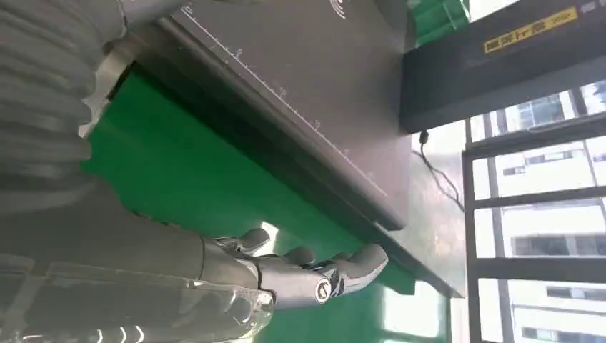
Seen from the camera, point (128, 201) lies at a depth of 24.5 centimetres.
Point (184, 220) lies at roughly 27.4 centimetres from the camera.
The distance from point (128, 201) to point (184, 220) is 4.9 centimetres.
